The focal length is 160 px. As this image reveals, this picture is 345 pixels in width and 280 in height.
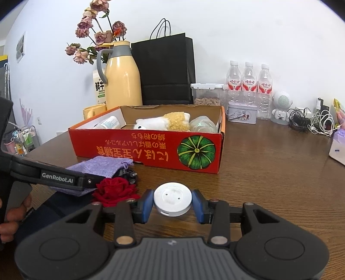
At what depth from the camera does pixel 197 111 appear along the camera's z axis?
43.8cm

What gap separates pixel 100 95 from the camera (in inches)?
24.56

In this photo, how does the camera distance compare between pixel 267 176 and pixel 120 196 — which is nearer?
pixel 120 196

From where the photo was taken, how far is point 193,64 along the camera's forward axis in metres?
0.58

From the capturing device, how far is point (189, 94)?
0.56 m

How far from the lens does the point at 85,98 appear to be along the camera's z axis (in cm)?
89.4

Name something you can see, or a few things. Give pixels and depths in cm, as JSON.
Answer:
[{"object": "white disc", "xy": [172, 201], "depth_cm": 13.3}]

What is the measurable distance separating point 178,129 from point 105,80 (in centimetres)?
35.7

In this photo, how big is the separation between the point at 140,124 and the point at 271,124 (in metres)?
0.47

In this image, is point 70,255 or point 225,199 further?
point 225,199

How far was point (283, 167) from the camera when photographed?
259 millimetres

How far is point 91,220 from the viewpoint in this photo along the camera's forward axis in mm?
68

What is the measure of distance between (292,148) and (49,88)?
1614 millimetres

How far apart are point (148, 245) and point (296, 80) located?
0.75 metres

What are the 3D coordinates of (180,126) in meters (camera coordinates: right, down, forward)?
(0.014, -0.056, 0.310)

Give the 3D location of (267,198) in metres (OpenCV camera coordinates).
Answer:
(0.136, 0.062, 0.196)

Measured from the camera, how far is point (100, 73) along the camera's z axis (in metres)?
0.45

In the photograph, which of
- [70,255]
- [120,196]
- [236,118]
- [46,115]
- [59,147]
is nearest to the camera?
[70,255]
